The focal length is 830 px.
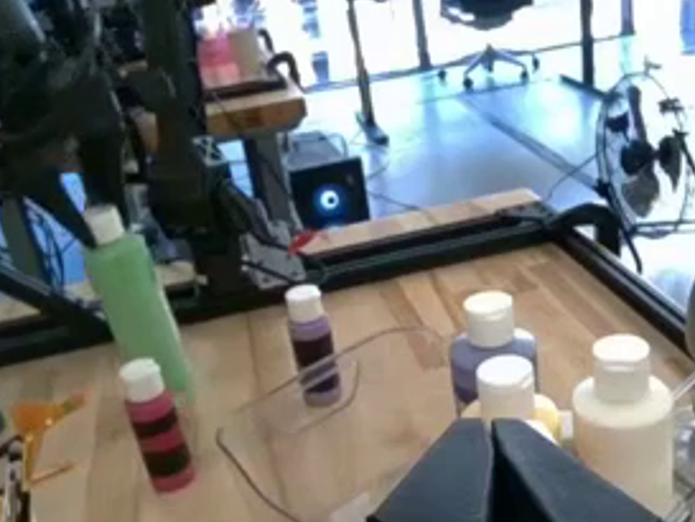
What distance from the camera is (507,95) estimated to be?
445.3 centimetres

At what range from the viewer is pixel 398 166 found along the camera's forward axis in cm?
360.8

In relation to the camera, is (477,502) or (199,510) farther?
(199,510)

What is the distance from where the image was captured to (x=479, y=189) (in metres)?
3.17

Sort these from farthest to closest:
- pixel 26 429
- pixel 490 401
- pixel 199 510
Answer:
pixel 26 429 > pixel 199 510 > pixel 490 401

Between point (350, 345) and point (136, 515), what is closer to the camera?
point (136, 515)

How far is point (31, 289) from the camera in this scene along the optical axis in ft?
2.75

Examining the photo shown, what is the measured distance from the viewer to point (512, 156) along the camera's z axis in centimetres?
347.2

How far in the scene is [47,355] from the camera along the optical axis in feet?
2.82

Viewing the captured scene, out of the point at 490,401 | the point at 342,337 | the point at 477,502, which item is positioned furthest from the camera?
the point at 342,337

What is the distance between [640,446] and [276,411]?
1.236ft

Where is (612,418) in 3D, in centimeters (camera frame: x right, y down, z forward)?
(12.5, 7.4, 37.8)

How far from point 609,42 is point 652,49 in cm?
24.6

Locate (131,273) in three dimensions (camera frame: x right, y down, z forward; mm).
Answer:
(-166, 11, 664)

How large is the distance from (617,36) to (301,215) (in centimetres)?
336.8

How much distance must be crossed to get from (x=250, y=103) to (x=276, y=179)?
0.17 m

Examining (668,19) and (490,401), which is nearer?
(490,401)

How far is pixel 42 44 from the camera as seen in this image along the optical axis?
23.47 inches

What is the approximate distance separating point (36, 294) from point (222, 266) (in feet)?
0.59

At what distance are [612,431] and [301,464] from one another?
30.0 centimetres

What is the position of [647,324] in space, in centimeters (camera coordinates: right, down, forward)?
(26.9, 5.6, 71.9)

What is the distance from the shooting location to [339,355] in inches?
30.01

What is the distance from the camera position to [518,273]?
862 millimetres
